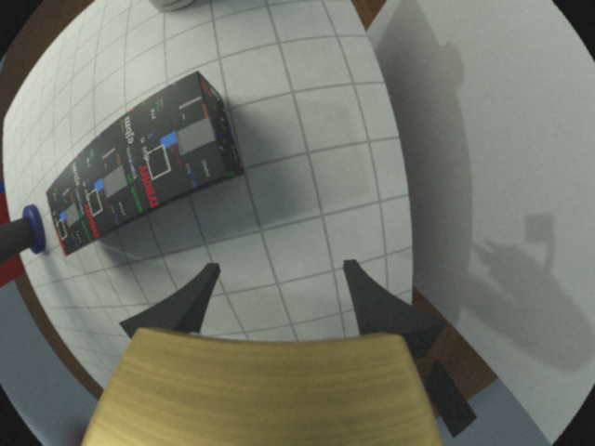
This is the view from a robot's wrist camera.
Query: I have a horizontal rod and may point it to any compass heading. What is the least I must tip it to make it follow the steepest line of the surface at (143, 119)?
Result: About 0°.
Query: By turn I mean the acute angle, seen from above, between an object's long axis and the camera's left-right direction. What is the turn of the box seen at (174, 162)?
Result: About 17°.
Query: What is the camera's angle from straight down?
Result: About 15°.
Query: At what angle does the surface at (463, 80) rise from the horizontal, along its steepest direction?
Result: About 90°.
